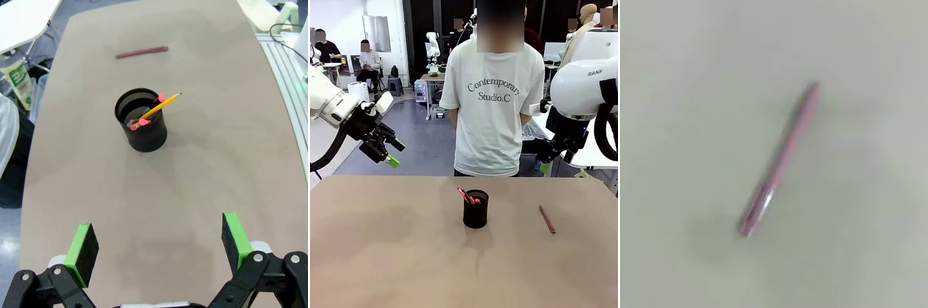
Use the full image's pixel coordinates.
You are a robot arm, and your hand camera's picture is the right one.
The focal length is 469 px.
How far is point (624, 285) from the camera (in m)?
0.398
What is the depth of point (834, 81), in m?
0.371
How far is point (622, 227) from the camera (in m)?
0.387
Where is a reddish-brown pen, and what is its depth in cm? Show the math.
Position in the image: (777, 160)
Edge pixels: (742, 236), (818, 82)
Apparent size = √((818 - 742)² + (236 - 82)²) = 172 px
True size ≈ 14.2 cm
Distance = focal length · true size / apparent size = 469 · 14.2 / 172 = 38.7 cm
